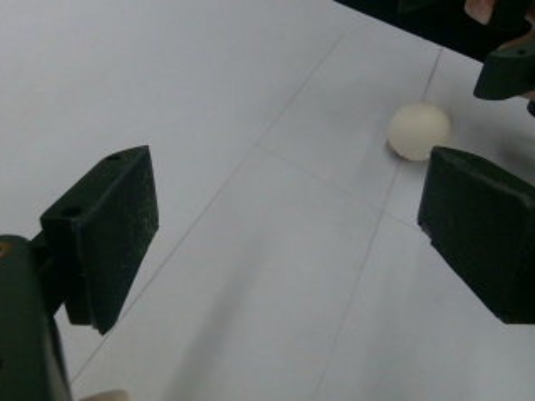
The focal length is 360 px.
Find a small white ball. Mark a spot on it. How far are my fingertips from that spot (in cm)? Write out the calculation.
Where the fingertips would meet: pixel (281, 184), depth ≈ 10.8 cm
Small white ball: pixel (417, 132), depth ≈ 23.7 cm
Forward = object depth - fingertip depth = 23.7 - 10.8 = 12.9 cm
Right of the fingertips ≈ 9.5 cm
Down from the fingertips ≈ -4.0 cm
Distance = sqrt(forward^2 + right^2 + down^2) = sqrt(12.9^2 + 9.5^2 + (-4.0)^2) = 16.5 cm
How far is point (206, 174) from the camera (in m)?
0.217
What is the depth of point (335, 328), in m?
0.176
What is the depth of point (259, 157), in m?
0.235
